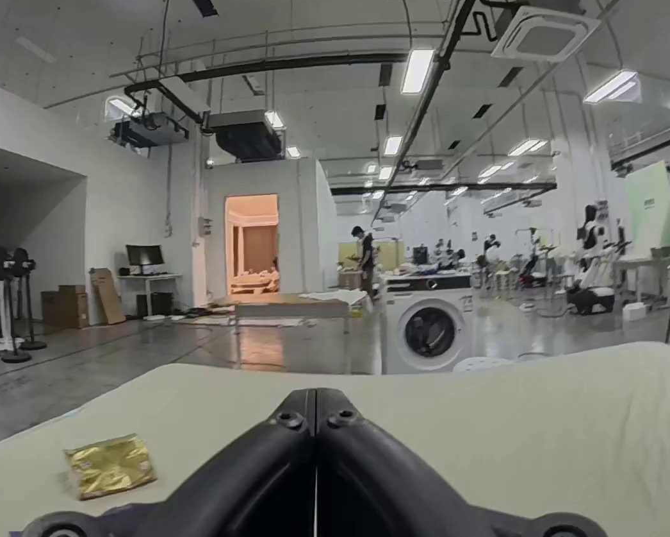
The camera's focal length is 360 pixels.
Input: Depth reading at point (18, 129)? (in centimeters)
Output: 321
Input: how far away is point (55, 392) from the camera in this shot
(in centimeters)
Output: 229
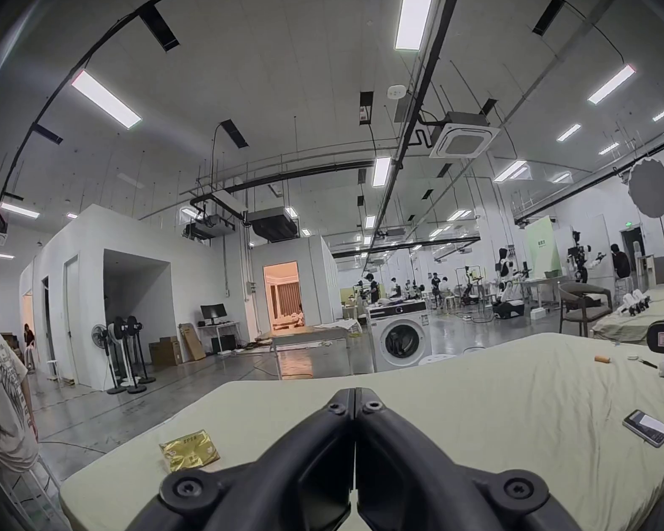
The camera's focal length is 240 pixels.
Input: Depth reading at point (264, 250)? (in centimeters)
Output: 762
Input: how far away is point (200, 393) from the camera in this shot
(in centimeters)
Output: 256
